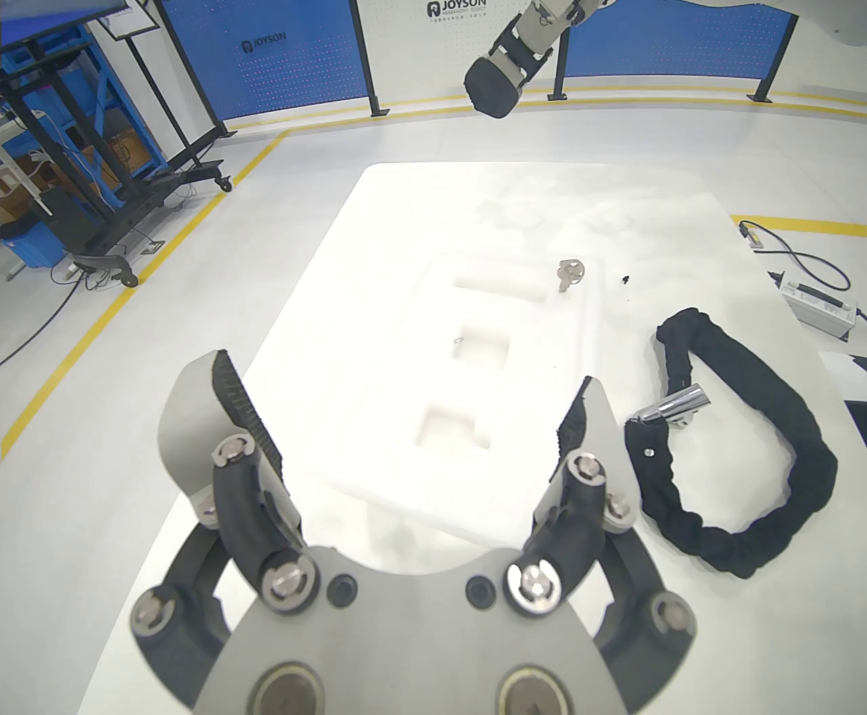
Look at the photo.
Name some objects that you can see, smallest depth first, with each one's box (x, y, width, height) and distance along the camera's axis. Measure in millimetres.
white foam tray: [322, 253, 282, 293], 269 mm
black rolling stand: [0, 39, 232, 248], 1626 mm
cardboard box: [81, 129, 70, 62], 2152 mm
blue partition panel: [165, 0, 201, 120], 2456 mm

